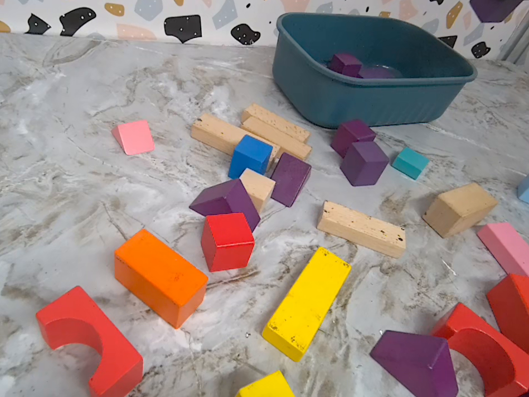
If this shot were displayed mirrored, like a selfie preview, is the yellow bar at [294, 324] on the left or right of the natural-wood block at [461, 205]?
Right.

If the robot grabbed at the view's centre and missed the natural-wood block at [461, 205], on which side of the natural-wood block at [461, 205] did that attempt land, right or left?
Left.

